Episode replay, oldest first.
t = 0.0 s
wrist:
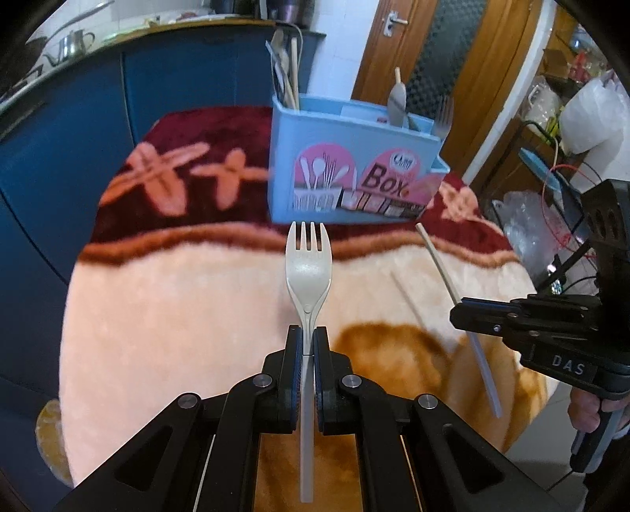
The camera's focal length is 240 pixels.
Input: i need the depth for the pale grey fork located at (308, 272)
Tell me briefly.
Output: Roughly 132 mm from the viewpoint.
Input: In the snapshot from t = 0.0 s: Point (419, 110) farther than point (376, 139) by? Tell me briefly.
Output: 930 mm farther.
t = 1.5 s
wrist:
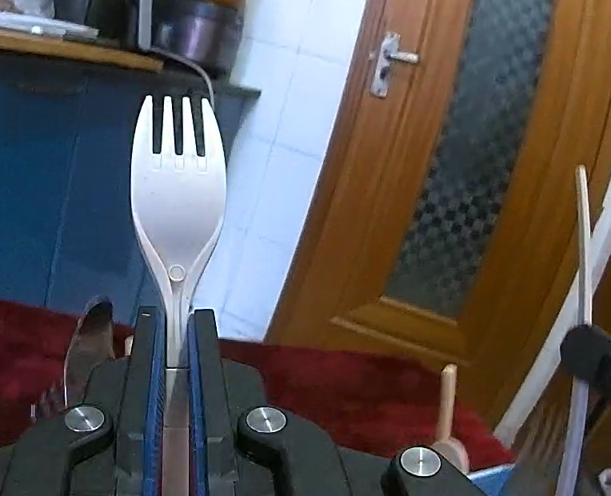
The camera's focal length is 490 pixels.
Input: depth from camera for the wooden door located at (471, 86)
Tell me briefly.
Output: I'd estimate 1281 mm.
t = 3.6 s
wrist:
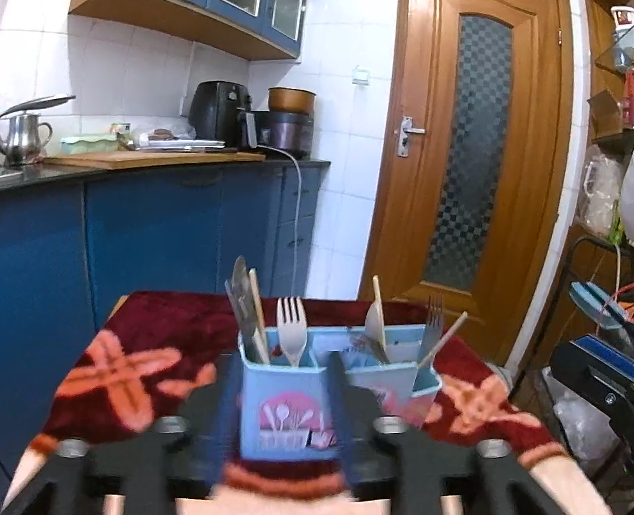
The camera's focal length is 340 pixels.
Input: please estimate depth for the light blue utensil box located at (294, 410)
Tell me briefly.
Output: Approximately 257 mm.
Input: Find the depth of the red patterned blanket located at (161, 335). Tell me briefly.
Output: 419 mm from the camera.
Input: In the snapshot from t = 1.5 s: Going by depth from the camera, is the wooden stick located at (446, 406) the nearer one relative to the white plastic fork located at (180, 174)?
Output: No.
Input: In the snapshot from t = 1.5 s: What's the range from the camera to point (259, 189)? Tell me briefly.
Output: About 1553 mm.
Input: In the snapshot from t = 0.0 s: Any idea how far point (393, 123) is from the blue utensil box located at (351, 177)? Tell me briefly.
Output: About 87 mm.
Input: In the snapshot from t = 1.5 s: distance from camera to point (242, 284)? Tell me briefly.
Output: It's 1643 mm away.
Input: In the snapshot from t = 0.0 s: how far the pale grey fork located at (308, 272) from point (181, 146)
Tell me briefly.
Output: Just about 289 mm.
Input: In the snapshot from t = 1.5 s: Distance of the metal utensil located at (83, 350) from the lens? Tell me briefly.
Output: I'd say 112 mm.
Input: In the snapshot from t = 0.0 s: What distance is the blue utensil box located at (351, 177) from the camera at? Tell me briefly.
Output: Close to 197 mm.
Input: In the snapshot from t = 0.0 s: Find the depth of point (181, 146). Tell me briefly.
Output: It's about 276 mm away.
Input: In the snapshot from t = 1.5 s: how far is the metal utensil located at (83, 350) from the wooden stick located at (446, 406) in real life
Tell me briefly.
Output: roughly 130 mm
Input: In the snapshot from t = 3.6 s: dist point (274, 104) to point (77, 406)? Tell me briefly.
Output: Around 1459 mm, point to point.
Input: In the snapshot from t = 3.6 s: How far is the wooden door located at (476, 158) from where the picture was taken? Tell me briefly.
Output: About 1336 mm from the camera.
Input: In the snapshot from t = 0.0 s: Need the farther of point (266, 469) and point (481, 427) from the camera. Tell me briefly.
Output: Point (481, 427) is the more distant one.
